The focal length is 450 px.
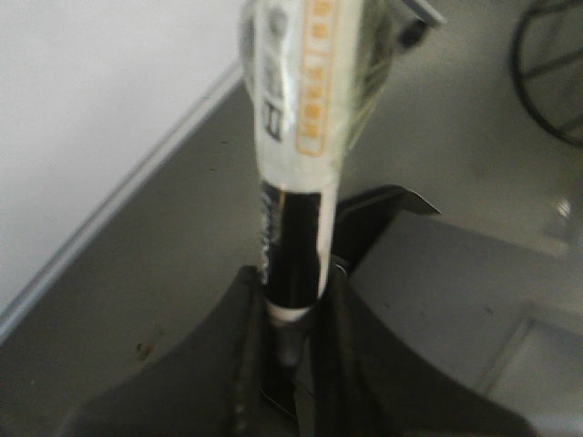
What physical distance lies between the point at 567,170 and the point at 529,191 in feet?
0.40

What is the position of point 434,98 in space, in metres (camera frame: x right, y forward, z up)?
(0.350, 1.103, 0.245)

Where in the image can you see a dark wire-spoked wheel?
(551, 68)

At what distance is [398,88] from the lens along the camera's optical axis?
1.09 meters

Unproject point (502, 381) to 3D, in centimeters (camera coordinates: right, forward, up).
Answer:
(22.3, 47.8, -19.5)

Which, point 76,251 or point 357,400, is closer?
point 357,400

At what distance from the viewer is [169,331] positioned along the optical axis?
928mm

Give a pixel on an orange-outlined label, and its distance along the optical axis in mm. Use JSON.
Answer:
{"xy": [316, 77], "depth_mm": 71}

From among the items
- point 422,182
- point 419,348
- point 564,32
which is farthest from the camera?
point 564,32

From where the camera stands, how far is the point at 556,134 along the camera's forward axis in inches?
45.10

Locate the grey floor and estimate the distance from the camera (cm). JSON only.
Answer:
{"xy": [164, 300], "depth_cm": 93.3}

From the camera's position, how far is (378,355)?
0.247 feet

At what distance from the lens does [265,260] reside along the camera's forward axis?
94 mm

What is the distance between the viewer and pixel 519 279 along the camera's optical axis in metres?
0.56

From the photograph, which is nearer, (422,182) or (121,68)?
(121,68)

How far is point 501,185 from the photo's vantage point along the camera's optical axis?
1.11m

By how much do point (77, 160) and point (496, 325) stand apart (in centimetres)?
48.4

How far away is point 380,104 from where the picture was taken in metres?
1.08

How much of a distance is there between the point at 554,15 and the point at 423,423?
140.4 cm

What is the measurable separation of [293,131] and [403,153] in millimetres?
1041
